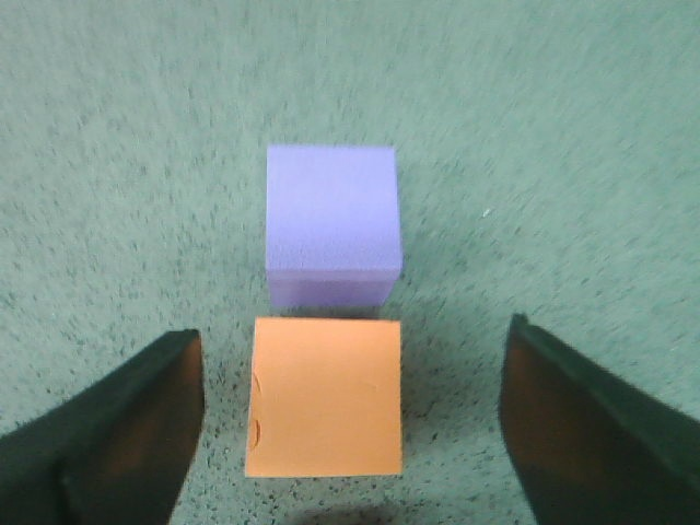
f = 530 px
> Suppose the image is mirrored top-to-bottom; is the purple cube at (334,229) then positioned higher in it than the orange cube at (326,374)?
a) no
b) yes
a
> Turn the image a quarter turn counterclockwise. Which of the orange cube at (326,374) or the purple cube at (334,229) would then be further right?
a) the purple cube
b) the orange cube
b
